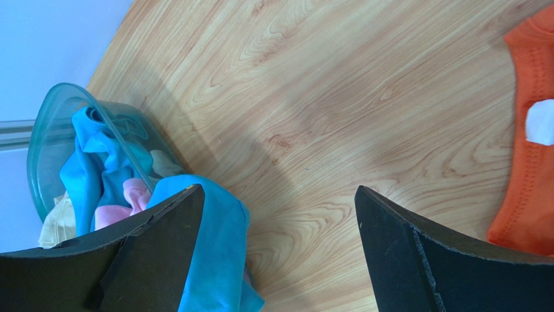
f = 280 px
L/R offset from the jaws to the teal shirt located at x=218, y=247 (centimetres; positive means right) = -4.3
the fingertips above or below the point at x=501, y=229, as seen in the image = above
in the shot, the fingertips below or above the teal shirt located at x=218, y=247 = above
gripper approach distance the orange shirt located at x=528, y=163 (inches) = 1.3
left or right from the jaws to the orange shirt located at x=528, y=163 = right
